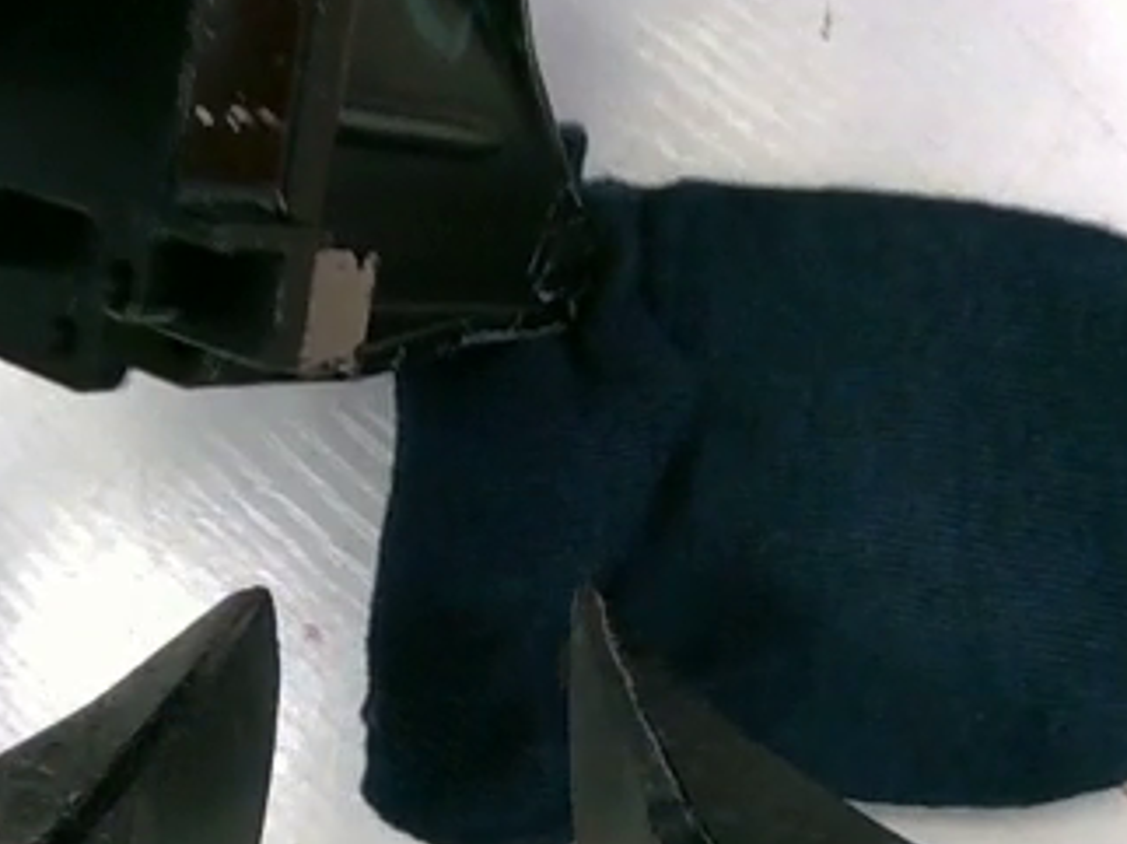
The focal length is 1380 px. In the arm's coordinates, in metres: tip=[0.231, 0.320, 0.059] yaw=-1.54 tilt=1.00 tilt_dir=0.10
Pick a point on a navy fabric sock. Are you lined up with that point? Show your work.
Navy fabric sock: pixel (953, 485)
Spot straight below the gripper: (461, 631)
Gap right in the image ≈ 0.067 m
Gap up in the image ≈ 0.020 m
Image right, in the arm's axes = (cos(yaw), sin(yaw)) = (cos(-1.54), sin(-1.54)) = (0.031, -1.000)
Image up, in the arm's axes = (-sin(yaw), cos(yaw)) = (1.000, 0.031)
Move = gap right · image right + gap up · image up = 0.067 · (0.031, -1.000) + 0.020 · (1.000, 0.031) = (0.022, -0.066) m
Goal = tip + move = (0.231, 0.320) + (0.022, -0.066) = (0.253, 0.254) m
Length of the move = √(0.022² + (-0.066)²) = 0.070 m
Lined up (within 0.02 m)? 0.070 ≥ 0.02, so no
